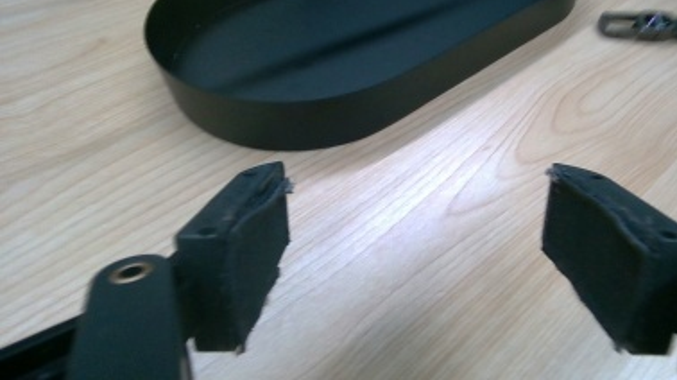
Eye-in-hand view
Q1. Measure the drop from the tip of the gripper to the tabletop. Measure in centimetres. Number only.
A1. 4.5

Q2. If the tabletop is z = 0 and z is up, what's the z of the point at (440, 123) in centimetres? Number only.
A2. 0.0

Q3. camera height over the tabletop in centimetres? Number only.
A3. 13.6

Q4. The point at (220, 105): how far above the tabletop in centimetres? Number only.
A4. 2.4

